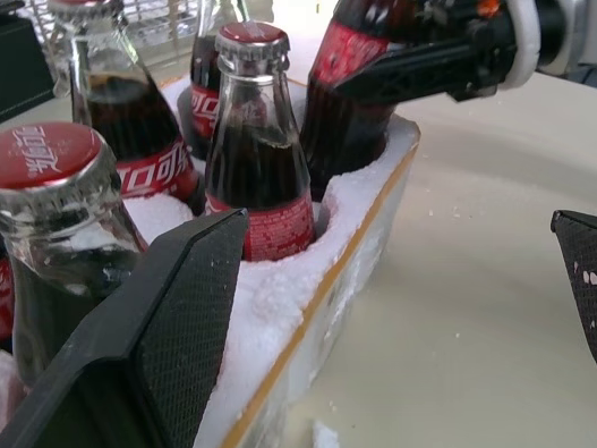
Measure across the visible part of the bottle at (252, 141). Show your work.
Actual size ≈ 3.7 cm
Edges: (211, 146), (298, 137)
Apparent size = √((298 − 211)² + (146 − 137)²) = 87 px
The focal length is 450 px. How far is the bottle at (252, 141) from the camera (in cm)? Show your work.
Depth = focal length × actual size ÷ apparent size = 450 × 3.7 ÷ 87 = 19.1 cm
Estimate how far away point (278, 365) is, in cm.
16.1
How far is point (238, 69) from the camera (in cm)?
17.2
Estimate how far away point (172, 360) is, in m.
0.065
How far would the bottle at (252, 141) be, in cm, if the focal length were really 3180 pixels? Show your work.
Depth = focal length × actual size ÷ apparent size = 3180 × 3.7 ÷ 87 = 135.2 cm
